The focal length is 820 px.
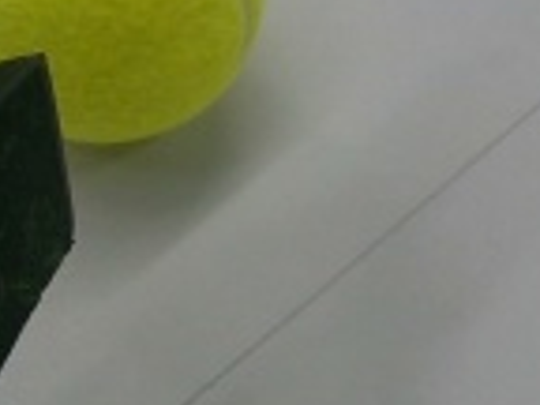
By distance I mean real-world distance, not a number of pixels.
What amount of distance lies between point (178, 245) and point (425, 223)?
55 mm

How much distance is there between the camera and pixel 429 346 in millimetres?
171

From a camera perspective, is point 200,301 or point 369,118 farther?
point 369,118

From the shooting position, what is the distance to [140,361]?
0.170 m

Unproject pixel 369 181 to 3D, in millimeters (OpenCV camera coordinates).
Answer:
(24, -5, 189)

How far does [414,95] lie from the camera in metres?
0.200

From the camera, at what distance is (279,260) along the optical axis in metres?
0.180

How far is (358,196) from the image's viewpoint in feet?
0.614

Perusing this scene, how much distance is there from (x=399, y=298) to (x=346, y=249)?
16 millimetres

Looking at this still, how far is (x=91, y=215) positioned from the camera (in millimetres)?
184

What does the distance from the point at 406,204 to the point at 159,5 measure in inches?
2.92

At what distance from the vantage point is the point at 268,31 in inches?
8.17

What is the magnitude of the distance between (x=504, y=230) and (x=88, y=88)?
97mm

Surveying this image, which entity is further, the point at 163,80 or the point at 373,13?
the point at 373,13

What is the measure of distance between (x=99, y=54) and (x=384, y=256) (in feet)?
0.247

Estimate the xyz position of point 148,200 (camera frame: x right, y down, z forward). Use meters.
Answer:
(-0.026, -0.001, 0.186)

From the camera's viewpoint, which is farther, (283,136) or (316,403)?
(283,136)

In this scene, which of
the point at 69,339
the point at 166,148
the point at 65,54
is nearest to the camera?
the point at 65,54

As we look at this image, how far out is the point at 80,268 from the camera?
0.587 feet

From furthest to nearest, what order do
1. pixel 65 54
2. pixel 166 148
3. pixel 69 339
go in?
pixel 166 148
pixel 69 339
pixel 65 54

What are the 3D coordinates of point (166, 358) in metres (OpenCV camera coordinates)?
(-0.020, 0.031, 0.170)

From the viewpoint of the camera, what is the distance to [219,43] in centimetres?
15.7

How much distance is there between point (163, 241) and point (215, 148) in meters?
0.026
